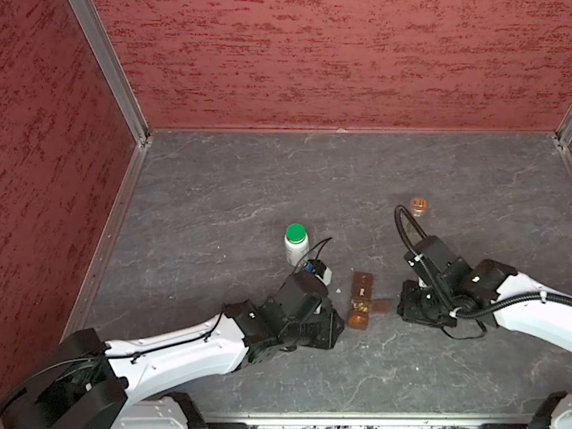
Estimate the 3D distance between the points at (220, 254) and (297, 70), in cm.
48.2
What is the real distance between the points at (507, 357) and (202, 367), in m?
0.598
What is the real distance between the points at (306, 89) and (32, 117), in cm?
60.3
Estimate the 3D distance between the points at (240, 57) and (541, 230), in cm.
82.8
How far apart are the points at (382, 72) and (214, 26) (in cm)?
41.5
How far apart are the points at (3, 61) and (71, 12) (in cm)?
25.5
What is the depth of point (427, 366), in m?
0.849
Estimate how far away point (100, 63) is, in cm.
107.1
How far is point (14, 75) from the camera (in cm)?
78.2
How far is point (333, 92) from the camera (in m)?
1.167
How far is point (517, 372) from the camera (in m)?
0.846
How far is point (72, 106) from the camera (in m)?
0.955
